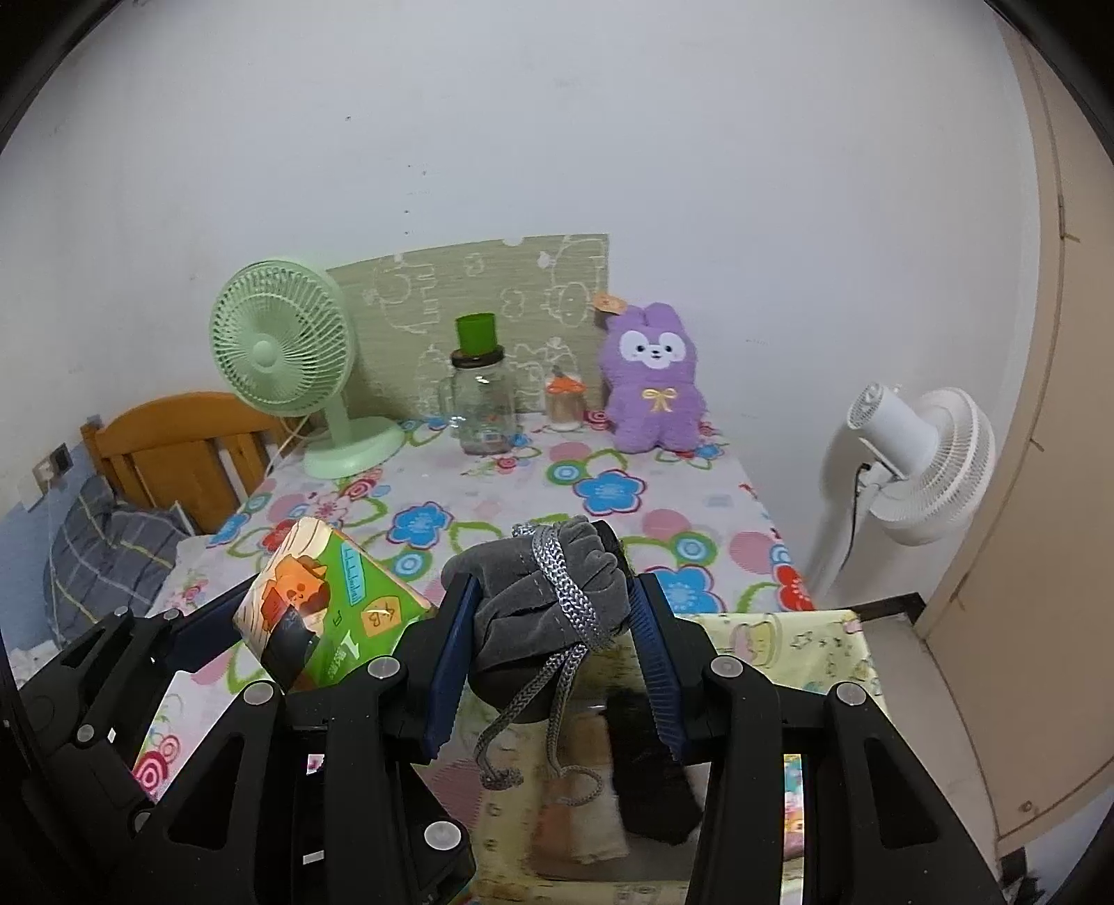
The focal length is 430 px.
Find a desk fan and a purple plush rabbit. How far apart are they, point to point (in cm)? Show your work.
Desk fan: at (280, 325), depth ≈ 40.3 cm
Purple plush rabbit: at (647, 356), depth ≈ 54.9 cm
Offset across the image ≈ 44.4 cm
Depth offset = 54.9 − 40.3 = 14.6 cm
Total distance = √(offset across the image² + depth offset²) = √(44.4² + 14.6²) = 46.7 cm
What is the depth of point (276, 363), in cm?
42.8
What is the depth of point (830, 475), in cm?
74.8
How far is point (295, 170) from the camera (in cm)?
47.2
